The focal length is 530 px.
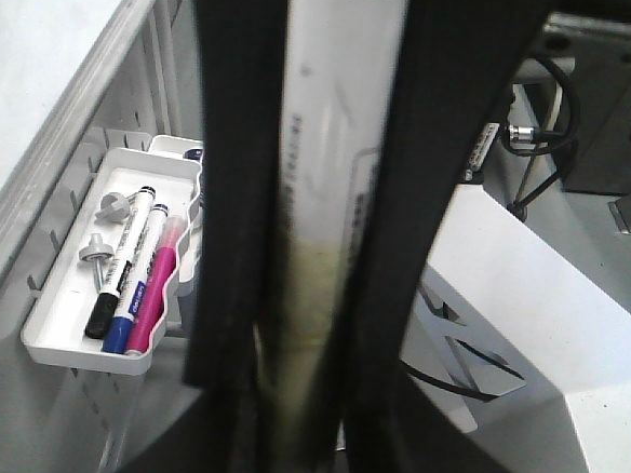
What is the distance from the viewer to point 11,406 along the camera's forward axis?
0.358 meters

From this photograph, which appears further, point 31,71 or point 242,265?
point 31,71

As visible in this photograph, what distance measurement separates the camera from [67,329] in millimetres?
384

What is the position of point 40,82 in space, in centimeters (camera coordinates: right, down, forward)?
(-15.2, -8.5, 29.3)

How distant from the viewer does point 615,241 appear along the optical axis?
157.2cm

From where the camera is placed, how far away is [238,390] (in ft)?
0.277

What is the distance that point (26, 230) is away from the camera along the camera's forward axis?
0.830 feet

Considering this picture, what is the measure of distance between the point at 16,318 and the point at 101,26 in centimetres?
20.1

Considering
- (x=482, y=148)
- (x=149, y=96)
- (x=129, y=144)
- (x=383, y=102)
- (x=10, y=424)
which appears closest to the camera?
(x=383, y=102)

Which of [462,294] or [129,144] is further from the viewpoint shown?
[129,144]

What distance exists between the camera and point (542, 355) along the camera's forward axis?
421mm

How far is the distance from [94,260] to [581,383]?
1.282ft

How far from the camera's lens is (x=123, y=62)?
1.167 ft

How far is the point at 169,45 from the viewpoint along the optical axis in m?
0.577

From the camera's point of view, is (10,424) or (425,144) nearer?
(425,144)

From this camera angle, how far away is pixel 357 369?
81 mm

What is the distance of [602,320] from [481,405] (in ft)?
0.433

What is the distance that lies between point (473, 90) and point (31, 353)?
0.378m

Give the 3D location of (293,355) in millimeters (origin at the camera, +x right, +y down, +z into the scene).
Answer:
(-3, 18, 81)

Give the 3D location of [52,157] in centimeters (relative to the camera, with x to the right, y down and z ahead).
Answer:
(-13.8, -4.2, 27.9)

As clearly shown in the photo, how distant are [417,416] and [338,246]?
0.030 metres

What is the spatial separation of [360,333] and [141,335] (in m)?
0.342

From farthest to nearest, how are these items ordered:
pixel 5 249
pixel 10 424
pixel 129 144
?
pixel 129 144
pixel 10 424
pixel 5 249
